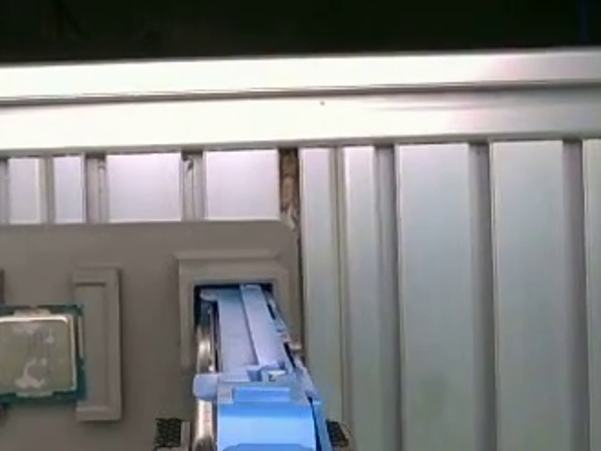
How far does the camera sit from the grey parts tray at (x=137, y=254)? A rough figure will do. -> 29cm
Let me know the depth of the processor chip at (x=33, y=355). A rough figure will do. -> 27cm
What is the distance between the camera and pixel (x=154, y=417)? A rough figure will do. -> 29cm
Please determine how far apart the processor chip at (x=33, y=355) and the grey parts tray at (x=137, y=254) are. A rough figure will do. -> 6cm
Let me know the depth of pixel (x=384, y=353). A rough figure will do. -> 31cm
